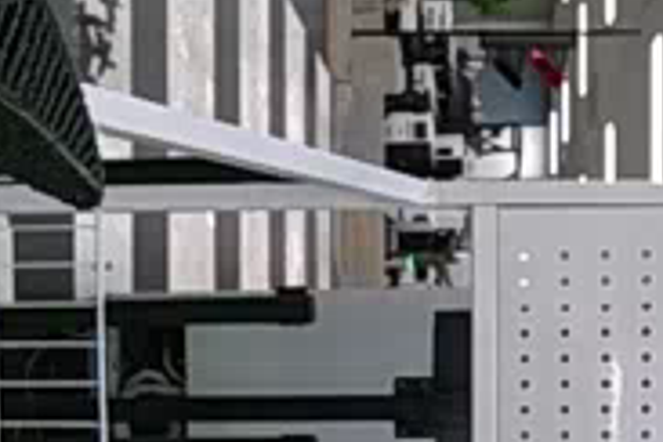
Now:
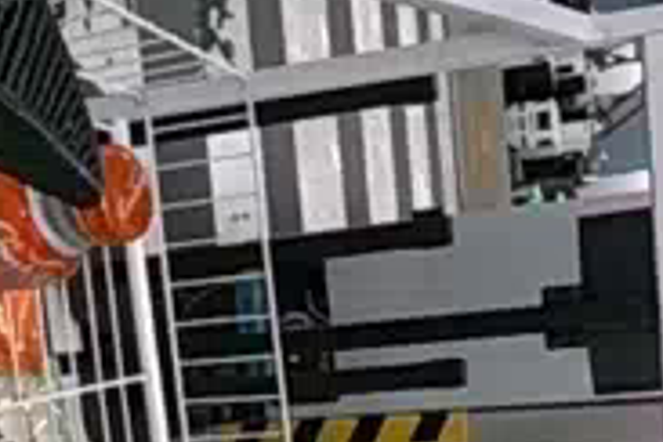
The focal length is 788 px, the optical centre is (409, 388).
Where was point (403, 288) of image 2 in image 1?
[265, 356]
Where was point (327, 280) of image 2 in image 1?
[187, 345]
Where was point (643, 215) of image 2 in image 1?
hidden
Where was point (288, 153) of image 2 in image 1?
[159, 209]
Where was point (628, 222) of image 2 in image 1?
hidden
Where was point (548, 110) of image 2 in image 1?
hidden
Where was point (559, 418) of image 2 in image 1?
out of view
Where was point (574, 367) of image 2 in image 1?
out of view
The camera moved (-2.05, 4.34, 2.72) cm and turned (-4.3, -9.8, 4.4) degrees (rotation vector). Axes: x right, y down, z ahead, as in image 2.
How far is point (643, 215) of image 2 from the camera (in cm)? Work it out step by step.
Match in image 1: hidden, so can't triangulate
Depth ≈ 143.2 cm
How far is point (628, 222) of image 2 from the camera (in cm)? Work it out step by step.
Match in image 1: hidden, so can't triangulate
Depth ≈ 143.1 cm
